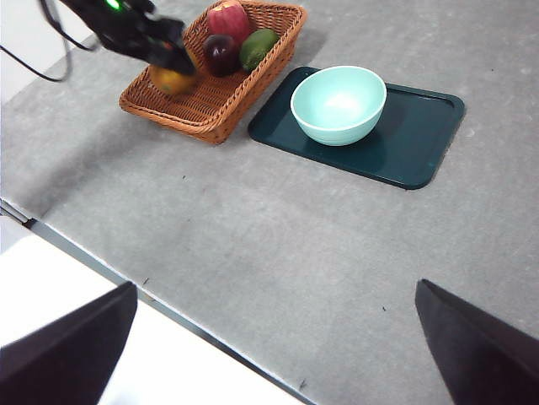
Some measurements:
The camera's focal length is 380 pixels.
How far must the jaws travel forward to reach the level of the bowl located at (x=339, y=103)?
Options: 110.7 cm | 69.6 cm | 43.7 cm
43.7 cm
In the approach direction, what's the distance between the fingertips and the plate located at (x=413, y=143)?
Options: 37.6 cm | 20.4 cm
37.6 cm
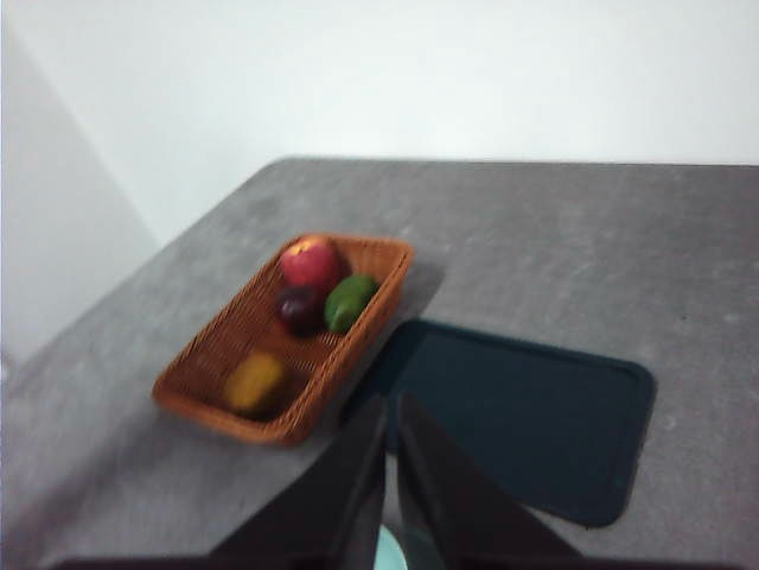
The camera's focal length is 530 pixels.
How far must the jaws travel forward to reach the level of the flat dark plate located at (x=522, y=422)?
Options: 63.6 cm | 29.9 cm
29.9 cm
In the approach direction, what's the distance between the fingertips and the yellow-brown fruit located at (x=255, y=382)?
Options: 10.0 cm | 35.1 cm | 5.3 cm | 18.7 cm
35.1 cm
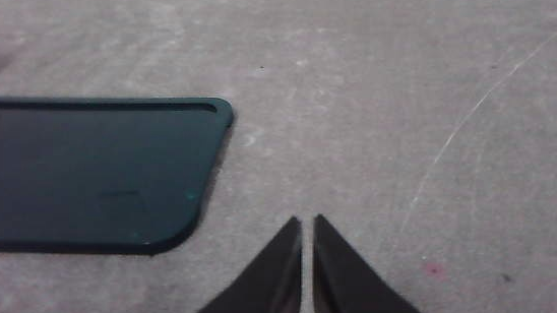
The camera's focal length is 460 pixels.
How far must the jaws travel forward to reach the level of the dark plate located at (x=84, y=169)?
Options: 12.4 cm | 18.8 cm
18.8 cm
